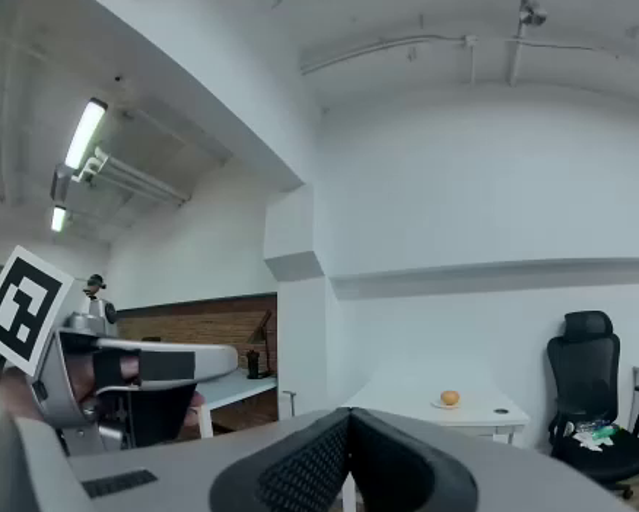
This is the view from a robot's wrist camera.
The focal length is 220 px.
What's the distance to the surface at (447,134) from the camera position? about 1.37 m
Give an estimate of the distance between the surface at (279,140) and the surface at (536,216). about 1.63 m
So how far is the surface at (479,375) from the surface at (289,133)? about 1.98 m
How far away does the surface at (279,140) sit from the point where this was shot? about 1.35 m
Can you tell how much farther the camera is from the surface at (397,168) than from the surface at (479,375)? about 0.49 m
Give me the depth of the surface at (536,216). about 0.95 m
